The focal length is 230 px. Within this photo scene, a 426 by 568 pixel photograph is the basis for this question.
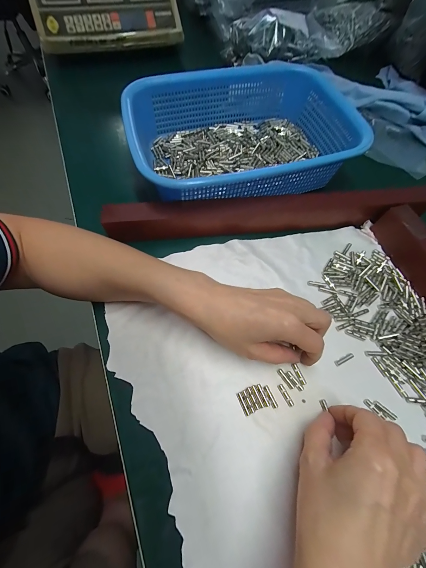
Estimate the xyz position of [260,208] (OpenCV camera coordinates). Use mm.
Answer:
(57, -90, 278)

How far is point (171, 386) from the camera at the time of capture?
8.56 inches

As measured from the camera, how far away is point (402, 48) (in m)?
0.437

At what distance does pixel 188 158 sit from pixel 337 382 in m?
0.336

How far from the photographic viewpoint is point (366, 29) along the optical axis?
45.8cm

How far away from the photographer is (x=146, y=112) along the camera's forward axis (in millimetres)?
329

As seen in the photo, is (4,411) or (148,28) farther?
(148,28)

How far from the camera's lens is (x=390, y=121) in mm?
377

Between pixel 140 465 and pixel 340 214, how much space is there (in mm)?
346

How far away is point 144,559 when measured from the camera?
0.170 metres

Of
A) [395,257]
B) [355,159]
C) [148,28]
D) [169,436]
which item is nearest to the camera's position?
[169,436]

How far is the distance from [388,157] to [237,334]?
425 millimetres

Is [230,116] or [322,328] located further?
[230,116]

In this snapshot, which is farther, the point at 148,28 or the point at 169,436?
the point at 148,28

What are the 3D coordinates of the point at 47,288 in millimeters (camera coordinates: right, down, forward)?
(-168, 5, 233)

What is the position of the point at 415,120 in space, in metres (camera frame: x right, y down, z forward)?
(0.325, -0.262, 0.370)

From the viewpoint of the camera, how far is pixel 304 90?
0.358m

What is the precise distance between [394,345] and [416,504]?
0.137 meters

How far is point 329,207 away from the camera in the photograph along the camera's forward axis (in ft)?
0.958

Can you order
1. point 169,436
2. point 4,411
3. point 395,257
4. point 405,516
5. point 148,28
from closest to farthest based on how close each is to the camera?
point 405,516 → point 169,436 → point 4,411 → point 395,257 → point 148,28

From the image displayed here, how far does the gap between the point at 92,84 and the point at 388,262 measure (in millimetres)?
672

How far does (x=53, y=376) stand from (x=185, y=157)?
38.6 cm

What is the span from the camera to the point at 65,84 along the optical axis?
505mm
